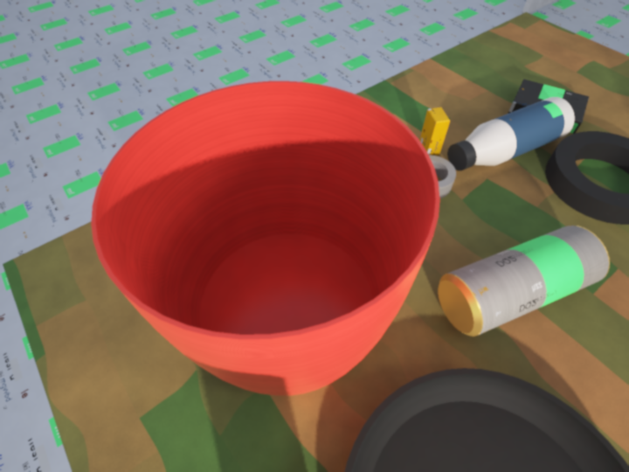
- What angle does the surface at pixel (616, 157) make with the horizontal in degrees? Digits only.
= 90
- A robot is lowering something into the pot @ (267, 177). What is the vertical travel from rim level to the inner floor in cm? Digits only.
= 15.6
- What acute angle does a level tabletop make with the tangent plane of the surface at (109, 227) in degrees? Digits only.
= 90
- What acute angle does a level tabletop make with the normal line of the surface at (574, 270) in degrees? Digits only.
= 51
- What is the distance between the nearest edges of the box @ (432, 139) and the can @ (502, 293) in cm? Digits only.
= 14.2
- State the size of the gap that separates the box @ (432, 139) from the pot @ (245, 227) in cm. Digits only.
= 14.1
